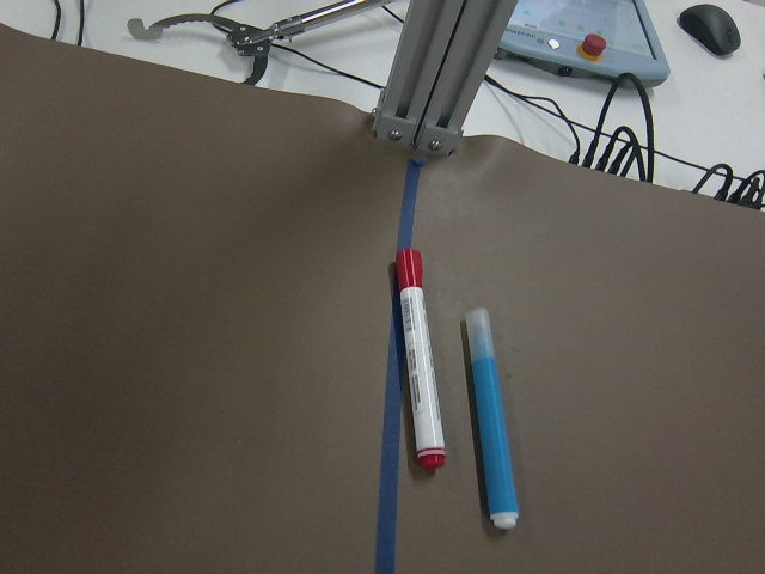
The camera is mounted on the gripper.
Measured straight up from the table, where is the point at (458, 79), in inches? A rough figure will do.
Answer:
3
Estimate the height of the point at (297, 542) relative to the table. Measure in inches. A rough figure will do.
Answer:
0
